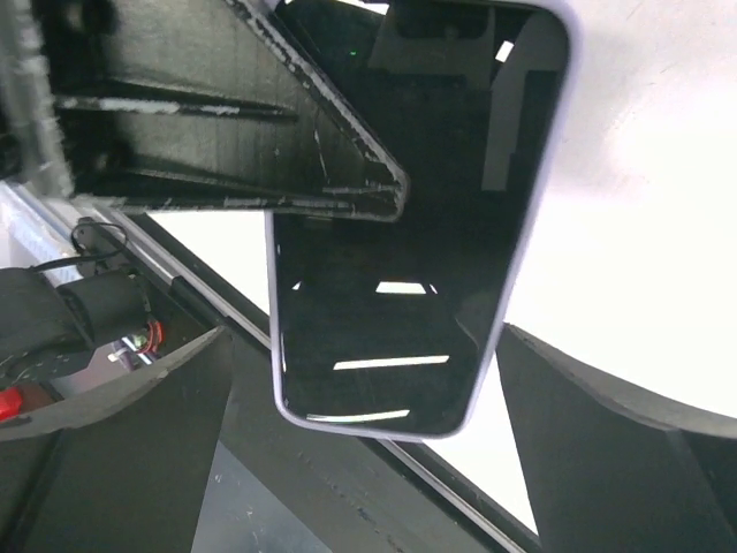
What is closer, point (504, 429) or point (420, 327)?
point (420, 327)

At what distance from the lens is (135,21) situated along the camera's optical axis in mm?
94

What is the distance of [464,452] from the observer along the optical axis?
0.292m

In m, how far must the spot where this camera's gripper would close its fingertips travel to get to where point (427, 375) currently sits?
0.027

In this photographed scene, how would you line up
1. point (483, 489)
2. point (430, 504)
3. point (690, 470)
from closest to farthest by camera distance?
1. point (690, 470)
2. point (483, 489)
3. point (430, 504)

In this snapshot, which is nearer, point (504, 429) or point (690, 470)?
point (690, 470)

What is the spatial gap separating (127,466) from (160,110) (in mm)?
76

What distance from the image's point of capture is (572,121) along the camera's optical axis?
207mm

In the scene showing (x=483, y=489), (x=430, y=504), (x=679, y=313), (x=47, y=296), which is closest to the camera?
(x=679, y=313)

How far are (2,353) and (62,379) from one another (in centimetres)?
33.6

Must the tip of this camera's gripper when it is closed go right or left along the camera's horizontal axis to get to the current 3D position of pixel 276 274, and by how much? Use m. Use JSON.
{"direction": "left", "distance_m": 0.027}

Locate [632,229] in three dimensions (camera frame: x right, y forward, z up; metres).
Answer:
(0.122, 0.207, 0.025)

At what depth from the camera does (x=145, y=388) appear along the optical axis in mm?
93

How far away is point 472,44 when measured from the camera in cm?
10.2

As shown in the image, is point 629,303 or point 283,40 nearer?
point 283,40

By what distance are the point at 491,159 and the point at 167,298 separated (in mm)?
367

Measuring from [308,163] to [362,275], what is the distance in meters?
0.040

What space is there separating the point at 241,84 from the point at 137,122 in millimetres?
27

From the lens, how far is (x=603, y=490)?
0.082 m

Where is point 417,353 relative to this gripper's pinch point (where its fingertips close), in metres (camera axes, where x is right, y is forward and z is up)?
(0.017, 0.003, -0.006)

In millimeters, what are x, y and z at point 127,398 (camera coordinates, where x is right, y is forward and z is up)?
(-48, 88, -23)

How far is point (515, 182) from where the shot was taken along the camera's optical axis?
4.64 inches

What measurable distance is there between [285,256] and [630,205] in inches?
6.41

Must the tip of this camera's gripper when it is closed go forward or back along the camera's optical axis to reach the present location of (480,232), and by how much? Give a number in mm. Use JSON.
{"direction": "back", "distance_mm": 23}

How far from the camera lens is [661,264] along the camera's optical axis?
205 millimetres

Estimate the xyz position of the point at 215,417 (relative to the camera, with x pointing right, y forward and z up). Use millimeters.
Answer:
(-45, 131, -40)

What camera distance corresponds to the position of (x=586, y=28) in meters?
0.194
